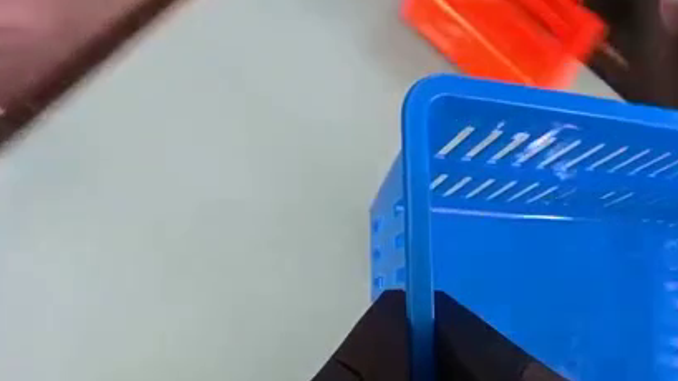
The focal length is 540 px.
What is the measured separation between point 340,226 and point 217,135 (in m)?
0.11

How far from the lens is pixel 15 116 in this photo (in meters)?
0.38

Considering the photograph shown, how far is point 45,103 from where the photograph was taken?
383 mm

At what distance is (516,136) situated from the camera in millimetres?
134

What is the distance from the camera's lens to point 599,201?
17.6cm

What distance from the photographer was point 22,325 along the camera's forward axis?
0.34 metres

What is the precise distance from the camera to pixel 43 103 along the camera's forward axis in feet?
1.25

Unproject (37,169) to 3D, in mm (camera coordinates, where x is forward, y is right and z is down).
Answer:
(367, -196, -13)

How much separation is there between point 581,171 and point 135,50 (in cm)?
35.1

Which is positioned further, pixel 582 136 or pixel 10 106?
pixel 10 106

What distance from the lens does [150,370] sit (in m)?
0.35

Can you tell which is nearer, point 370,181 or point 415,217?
point 415,217

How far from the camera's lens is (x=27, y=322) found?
1.110 feet

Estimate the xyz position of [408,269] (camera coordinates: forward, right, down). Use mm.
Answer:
(99, 13, 15)

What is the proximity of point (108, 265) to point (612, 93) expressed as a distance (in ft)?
1.57

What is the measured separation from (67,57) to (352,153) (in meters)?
0.21

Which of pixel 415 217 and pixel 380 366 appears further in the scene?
pixel 415 217

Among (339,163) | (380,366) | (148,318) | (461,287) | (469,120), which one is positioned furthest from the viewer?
(339,163)

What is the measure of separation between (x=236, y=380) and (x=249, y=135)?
0.583 feet

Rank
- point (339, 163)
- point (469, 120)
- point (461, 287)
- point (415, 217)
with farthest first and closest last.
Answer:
point (339, 163) > point (461, 287) > point (469, 120) > point (415, 217)

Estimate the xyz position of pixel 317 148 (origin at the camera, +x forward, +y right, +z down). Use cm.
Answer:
(42.8, -1.6, -3.2)

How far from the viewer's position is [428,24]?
46.1 cm
